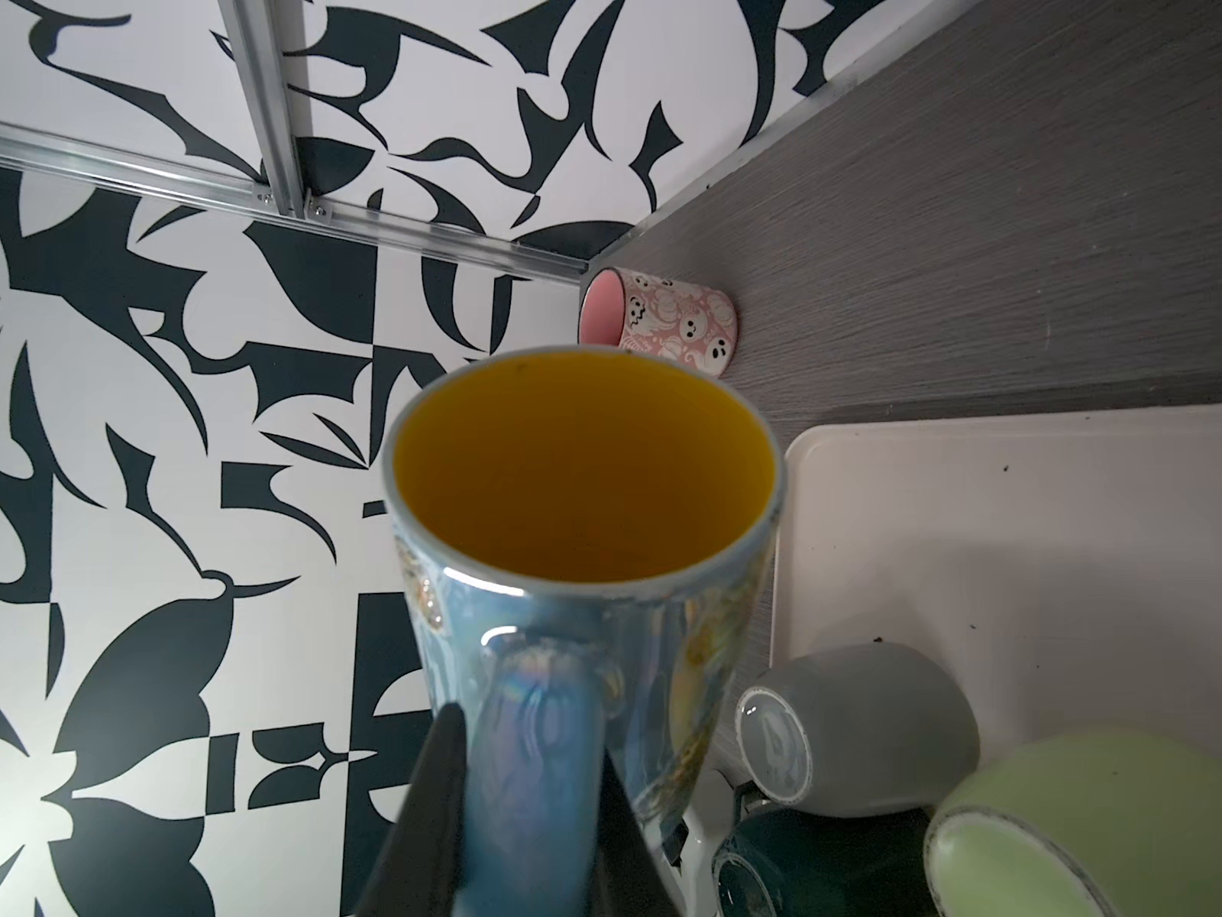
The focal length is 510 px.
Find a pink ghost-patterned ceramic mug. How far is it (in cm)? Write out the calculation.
Location: (674, 319)
Opposite edges: (583, 300), (735, 337)
Size in pixels = √((735 − 583)² + (337 − 300)²) = 156 px
Physical size ≈ 13.5 cm
Depth = focal length × physical size / size in pixels = 510 × 13.5 / 156 = 44.1 cm
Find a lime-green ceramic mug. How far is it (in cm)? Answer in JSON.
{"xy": [1107, 823], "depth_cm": 16.9}
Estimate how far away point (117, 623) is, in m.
0.610
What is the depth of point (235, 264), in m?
0.645
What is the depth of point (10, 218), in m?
0.562
